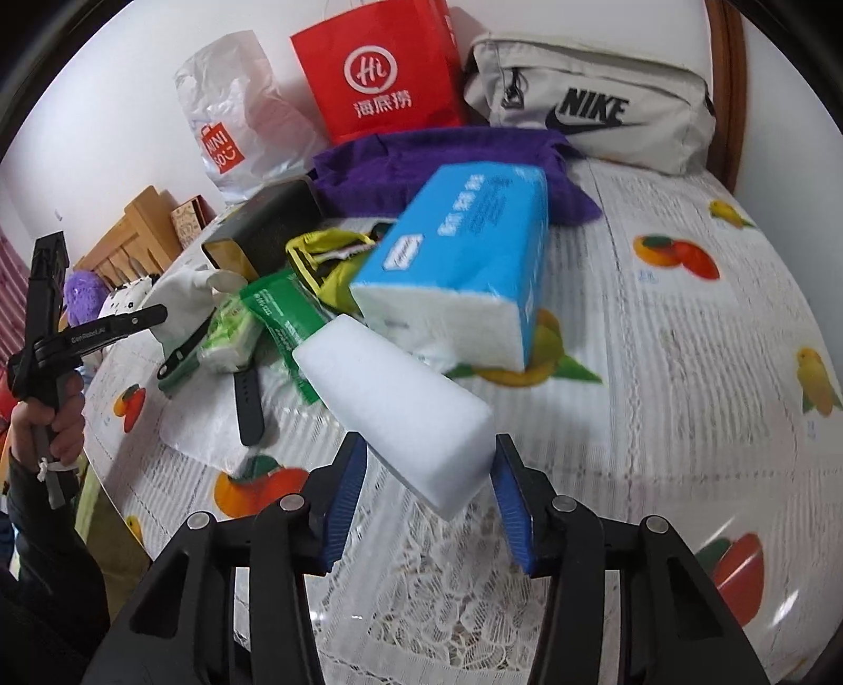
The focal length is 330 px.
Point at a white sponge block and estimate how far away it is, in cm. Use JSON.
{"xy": [425, 427], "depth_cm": 9.9}
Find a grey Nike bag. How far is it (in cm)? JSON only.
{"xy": [621, 122], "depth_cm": 27.4}
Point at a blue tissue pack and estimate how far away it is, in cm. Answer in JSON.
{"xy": [449, 286], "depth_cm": 14.4}
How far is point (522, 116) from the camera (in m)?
0.34
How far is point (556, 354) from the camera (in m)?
0.17
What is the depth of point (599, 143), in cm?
31.1
